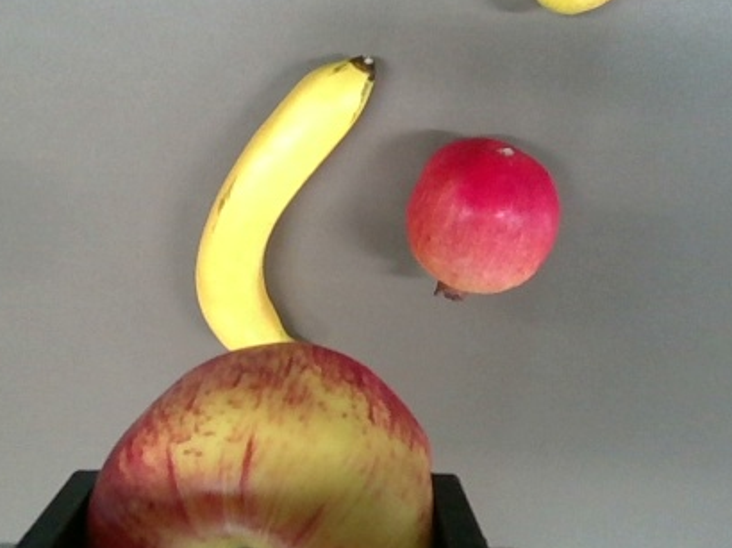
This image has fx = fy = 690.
**Question:** In which direction, leftward or rightward from the camera, would a sideways sweep of the round fruit at pixel (482, 216) bring it into contact with the curved yellow banana at pixel (315, 116)?
**Answer:** leftward

**Question:** Does moving the apple at pixel (259, 511) rightward, as the camera sees it, eat into the gap between it and the round fruit at pixel (482, 216)?
**Answer:** yes

